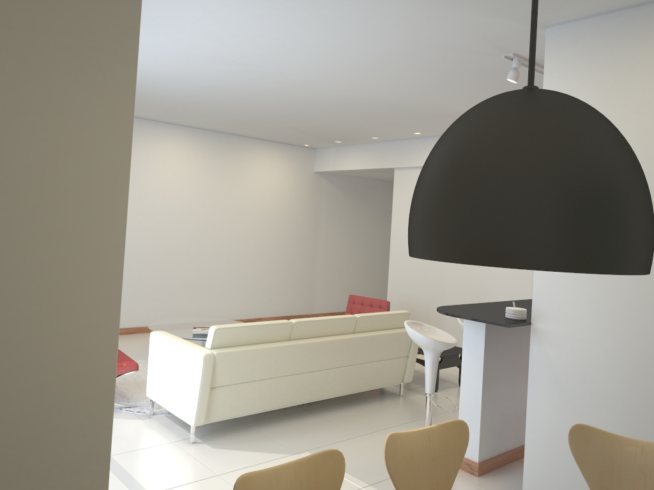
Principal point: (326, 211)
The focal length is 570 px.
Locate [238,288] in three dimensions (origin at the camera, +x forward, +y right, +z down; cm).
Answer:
(952, -149, 130)

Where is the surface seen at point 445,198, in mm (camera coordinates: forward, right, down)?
(1311, 275, -30)

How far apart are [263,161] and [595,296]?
705cm

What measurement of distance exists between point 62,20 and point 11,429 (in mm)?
1544

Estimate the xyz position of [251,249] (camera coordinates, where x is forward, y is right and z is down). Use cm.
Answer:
(967, -129, 64)

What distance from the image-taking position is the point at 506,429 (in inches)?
173

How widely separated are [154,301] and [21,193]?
679 cm

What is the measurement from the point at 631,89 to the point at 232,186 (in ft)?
22.7

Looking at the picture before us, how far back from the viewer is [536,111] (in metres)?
1.29

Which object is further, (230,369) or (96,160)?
(230,369)

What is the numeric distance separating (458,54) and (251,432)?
11.6 ft

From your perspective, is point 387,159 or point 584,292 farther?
point 387,159

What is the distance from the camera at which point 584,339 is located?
348cm

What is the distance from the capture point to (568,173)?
3.93 ft

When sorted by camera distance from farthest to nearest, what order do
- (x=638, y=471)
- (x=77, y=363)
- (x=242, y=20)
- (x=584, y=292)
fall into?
(x=242, y=20)
(x=584, y=292)
(x=638, y=471)
(x=77, y=363)

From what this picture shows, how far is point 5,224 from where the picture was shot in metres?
2.06

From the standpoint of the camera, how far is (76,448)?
2.24 m

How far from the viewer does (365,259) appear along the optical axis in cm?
1148

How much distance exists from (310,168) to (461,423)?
810 cm

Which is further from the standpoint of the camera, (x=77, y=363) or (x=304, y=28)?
(x=304, y=28)

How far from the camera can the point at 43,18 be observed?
2124mm

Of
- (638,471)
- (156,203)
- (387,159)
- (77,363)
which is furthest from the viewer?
(387,159)

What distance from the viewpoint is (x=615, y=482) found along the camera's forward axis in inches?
102
